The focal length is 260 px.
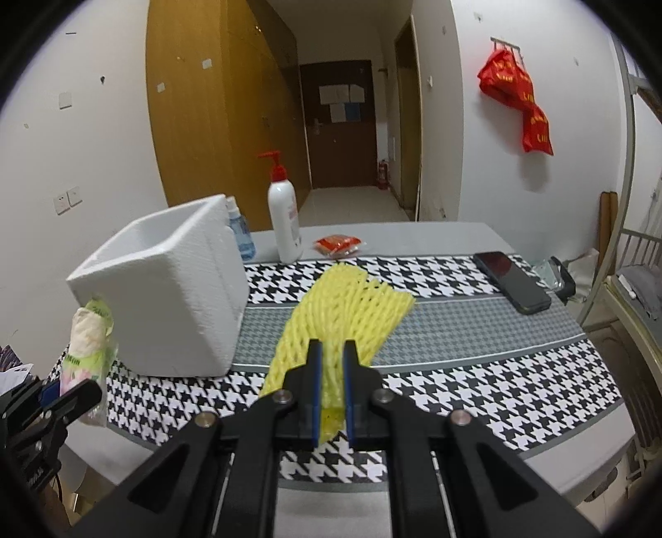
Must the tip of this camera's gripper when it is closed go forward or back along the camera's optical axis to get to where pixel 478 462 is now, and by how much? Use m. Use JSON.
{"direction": "back", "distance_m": 0.083}

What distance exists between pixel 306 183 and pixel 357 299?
364.6cm

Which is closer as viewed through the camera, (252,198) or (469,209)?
(469,209)

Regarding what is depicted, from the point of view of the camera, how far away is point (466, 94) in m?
0.887

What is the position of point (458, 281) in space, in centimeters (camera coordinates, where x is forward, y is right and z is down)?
(37.5, 20.6, 0.0)

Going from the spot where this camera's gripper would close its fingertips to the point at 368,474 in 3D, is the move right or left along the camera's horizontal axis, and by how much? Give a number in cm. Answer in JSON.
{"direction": "right", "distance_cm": 3.0}

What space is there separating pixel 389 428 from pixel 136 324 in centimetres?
25.9

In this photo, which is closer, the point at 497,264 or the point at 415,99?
the point at 497,264

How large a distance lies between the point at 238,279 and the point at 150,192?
150.9 cm

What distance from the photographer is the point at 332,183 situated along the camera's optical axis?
12.492ft

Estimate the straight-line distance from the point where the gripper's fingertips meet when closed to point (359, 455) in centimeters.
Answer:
12.9

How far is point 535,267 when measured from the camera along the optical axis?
1.332 metres

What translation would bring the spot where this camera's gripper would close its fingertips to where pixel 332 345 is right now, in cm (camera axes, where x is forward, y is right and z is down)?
(0.7, -0.1, -0.2)

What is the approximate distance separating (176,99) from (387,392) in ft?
5.869

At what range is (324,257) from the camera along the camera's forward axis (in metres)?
0.469

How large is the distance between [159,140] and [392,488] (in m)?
1.887

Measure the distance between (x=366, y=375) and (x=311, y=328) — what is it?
0.179 ft

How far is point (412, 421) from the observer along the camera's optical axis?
69mm

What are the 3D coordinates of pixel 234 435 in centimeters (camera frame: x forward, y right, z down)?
(6.5, -3.1, 4.9)

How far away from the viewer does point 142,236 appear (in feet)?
0.993

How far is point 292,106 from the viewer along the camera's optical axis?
8.508 feet

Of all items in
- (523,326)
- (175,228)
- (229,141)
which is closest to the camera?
(523,326)

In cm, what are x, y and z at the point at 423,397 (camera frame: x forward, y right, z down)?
(22.4, 9.2, 11.6)

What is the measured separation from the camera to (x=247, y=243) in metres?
0.490

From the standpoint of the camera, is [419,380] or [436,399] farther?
[419,380]

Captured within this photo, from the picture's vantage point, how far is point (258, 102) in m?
1.554

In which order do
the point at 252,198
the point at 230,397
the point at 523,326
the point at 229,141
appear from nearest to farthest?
1. the point at 230,397
2. the point at 523,326
3. the point at 229,141
4. the point at 252,198
